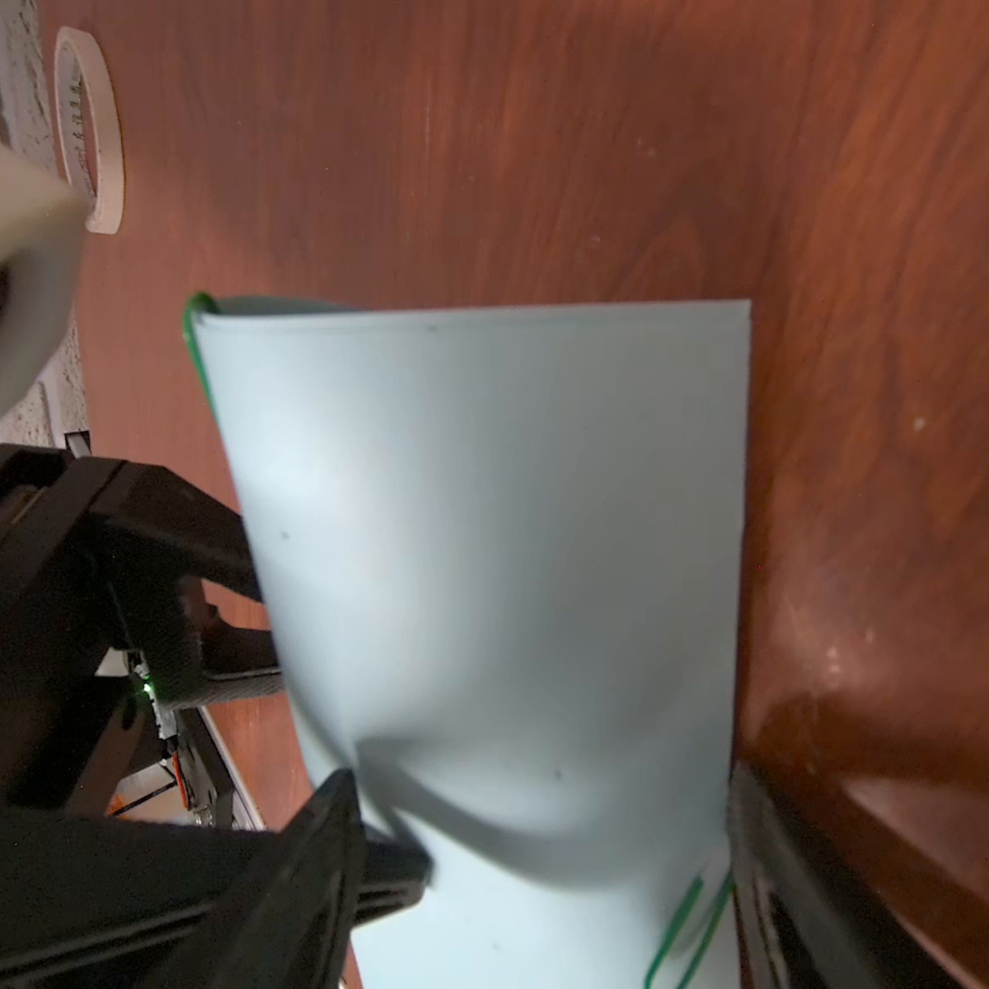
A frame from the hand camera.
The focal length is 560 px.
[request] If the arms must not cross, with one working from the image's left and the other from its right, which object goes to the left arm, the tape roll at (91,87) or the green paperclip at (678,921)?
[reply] The tape roll.
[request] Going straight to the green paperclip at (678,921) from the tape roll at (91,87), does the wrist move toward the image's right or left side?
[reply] Right.
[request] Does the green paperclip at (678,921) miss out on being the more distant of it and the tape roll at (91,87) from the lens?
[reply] Yes.
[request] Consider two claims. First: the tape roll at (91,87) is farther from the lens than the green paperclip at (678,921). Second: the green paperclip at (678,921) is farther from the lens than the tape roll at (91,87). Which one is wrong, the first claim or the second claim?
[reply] The second claim.
